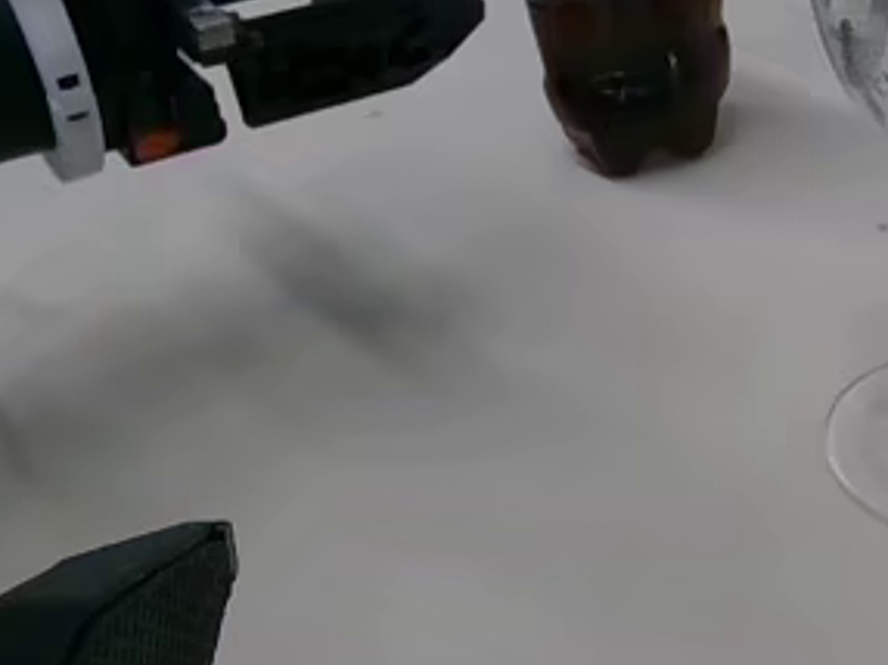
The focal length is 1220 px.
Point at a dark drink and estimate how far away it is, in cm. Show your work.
Location: (631, 17)
Edge pixels: (547, 76), (726, 37)
Size in the image = sqrt((726 - 547)^2 + (76 - 37)^2) = 183 px
True size: about 6.1 cm
Distance from the camera = focal length * true size / size in the image = 1220 * 6.1 / 183 = 40.7 cm
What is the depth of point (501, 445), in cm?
32.7
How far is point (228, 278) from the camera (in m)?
0.410
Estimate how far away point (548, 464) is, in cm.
31.8
